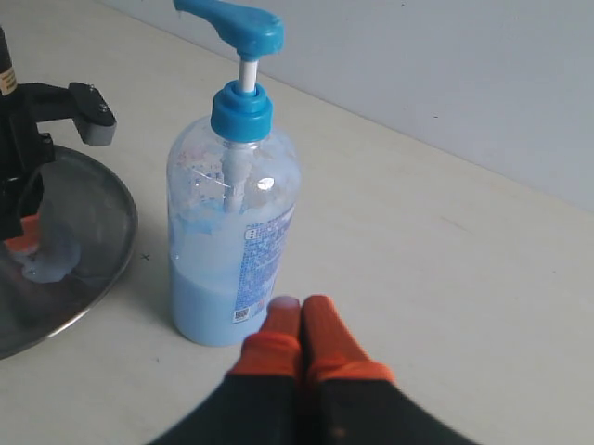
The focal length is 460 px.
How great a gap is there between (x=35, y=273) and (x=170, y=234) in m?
0.159

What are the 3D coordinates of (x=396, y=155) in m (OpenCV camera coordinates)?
(0.135, -0.066, 0.612)

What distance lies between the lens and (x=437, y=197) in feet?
1.843

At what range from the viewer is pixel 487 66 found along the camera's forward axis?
543mm

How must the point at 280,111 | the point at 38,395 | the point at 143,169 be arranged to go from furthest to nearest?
the point at 280,111 > the point at 143,169 > the point at 38,395

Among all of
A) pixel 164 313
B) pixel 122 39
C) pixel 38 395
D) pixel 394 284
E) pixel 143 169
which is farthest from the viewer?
pixel 122 39

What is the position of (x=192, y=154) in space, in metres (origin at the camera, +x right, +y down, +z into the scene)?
(-0.061, -0.030, 0.269)

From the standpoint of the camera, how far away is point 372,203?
0.535 metres

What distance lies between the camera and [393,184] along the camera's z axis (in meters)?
0.565

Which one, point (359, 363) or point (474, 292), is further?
point (474, 292)

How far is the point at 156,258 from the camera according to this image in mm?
428

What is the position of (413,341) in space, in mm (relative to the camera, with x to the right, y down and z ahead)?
(105, 123, 412)

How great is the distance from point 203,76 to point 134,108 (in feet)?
0.412

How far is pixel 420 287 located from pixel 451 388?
101 mm

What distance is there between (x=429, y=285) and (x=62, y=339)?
1.090 feet

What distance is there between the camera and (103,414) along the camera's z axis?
12.86 inches

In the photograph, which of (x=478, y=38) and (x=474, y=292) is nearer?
(x=474, y=292)

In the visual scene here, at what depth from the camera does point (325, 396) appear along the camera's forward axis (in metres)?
0.074

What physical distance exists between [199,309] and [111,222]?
0.154 metres

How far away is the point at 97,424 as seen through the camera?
32.2cm

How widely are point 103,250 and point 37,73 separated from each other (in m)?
0.327

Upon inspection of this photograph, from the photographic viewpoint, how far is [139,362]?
35.7 cm

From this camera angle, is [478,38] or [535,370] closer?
[535,370]
